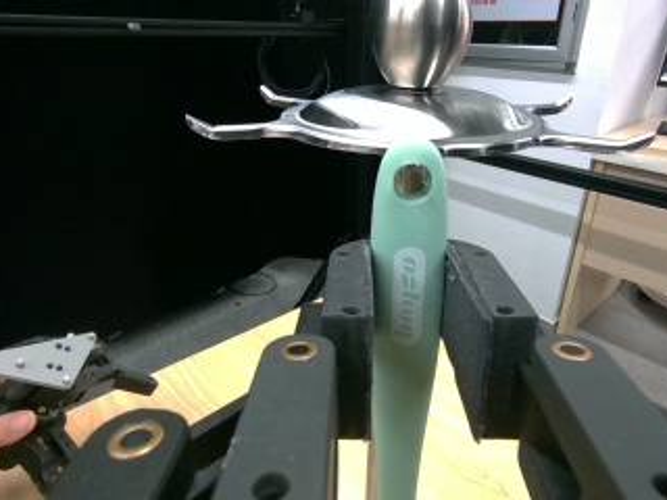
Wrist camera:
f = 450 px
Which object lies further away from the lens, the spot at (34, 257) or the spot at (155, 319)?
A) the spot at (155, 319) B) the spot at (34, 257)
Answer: A
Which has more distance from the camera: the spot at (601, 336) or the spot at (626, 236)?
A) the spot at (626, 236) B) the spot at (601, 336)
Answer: B
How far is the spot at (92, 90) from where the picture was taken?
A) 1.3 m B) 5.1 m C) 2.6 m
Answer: A
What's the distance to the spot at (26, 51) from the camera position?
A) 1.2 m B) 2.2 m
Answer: A
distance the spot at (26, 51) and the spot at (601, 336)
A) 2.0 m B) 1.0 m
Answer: A
